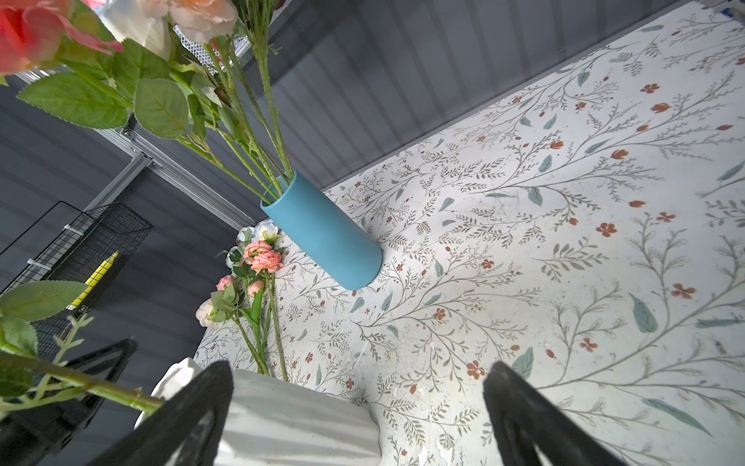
| side shift to align with the blue vase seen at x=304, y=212 | 0.07 m to the left. |
| end effector lateral offset to the green stem seen at x=104, y=389 | 0.15 m to the left. |
| the blue vase offset from the fingertips along pointing direction | 0.27 m. |
| the green stem seen at x=104, y=389 distance to camera | 0.16 m. |
| Own-frame vertical gripper shift toward the green stem seen at x=104, y=389 | Down. |
